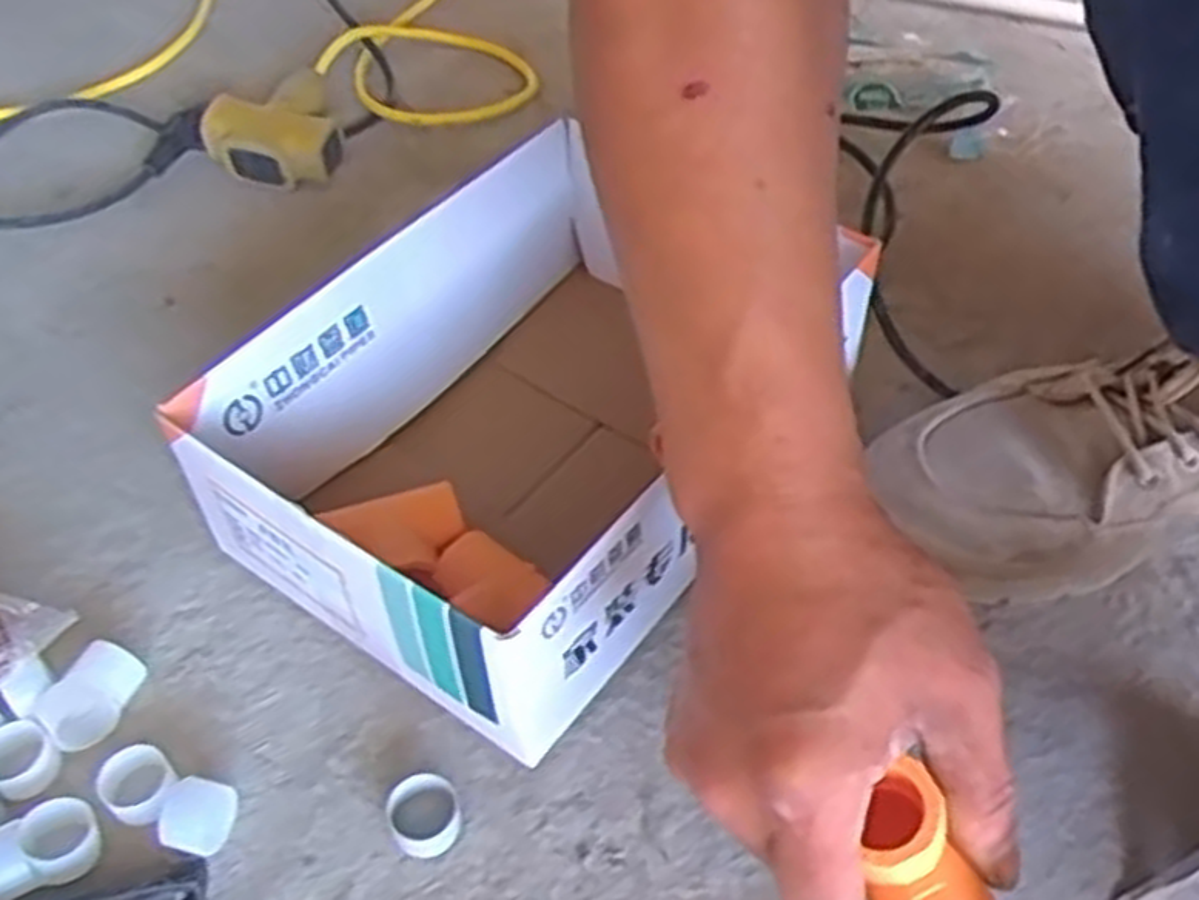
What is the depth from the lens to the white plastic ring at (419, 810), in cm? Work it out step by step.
Edge pixels: (423, 772), (423, 859)
Real size parallel to the image plane ≈ 3.5 cm
Apparent size = 859 − 772 = 87 px
Focal length ≈ 1090 px
Depth = focal length × real size ÷ apparent size = 1090 × 3.5 ÷ 87 = 43.9 cm
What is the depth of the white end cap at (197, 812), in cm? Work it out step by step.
Edge pixels: (208, 779), (186, 853)
Real size parallel to the image plane ≈ 3.1 cm
Apparent size = √((208 − 186)² + (853 − 779)²) = 77 px
Depth = focal length × real size ÷ apparent size = 1090 × 3.1 ÷ 77 = 43.9 cm
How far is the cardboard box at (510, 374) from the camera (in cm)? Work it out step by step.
Edge pixels: (216, 545), (613, 254)
Real size parallel to the image plane ≈ 23.6 cm
Apparent size = √((613 − 216)² + (545 − 254)²) = 492 px
Depth = focal length × real size ÷ apparent size = 1090 × 23.6 ÷ 492 = 52.3 cm
